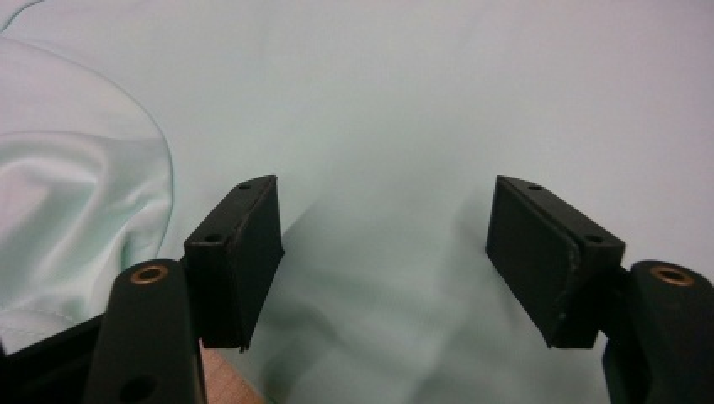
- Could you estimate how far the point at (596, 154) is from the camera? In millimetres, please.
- approximately 122 millimetres
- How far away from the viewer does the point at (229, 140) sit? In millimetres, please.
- approximately 125 millimetres
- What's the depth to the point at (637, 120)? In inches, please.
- approximately 5.1 inches
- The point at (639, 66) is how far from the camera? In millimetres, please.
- approximately 142 millimetres
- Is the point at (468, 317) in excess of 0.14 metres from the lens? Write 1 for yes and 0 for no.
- 0
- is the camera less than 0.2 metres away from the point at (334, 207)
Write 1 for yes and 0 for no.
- 1
